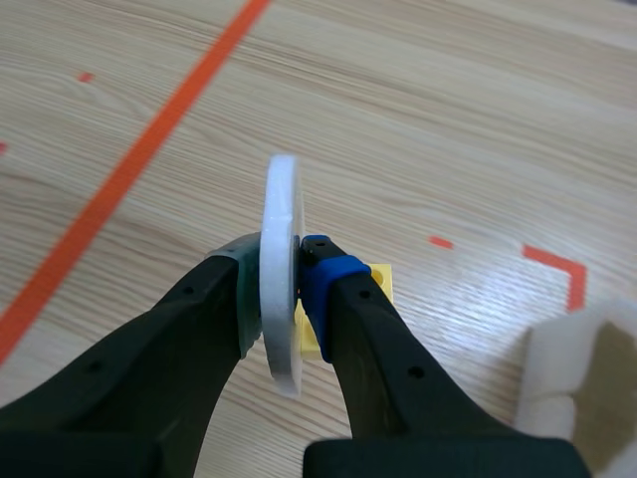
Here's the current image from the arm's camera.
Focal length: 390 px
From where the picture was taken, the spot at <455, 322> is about 23.9 cm away.
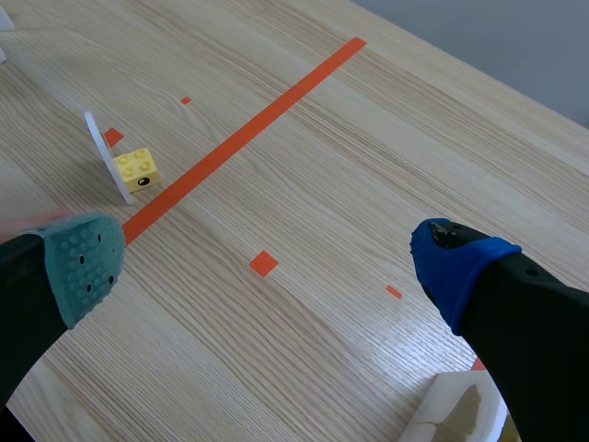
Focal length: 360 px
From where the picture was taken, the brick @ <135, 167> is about 33.8 cm away.
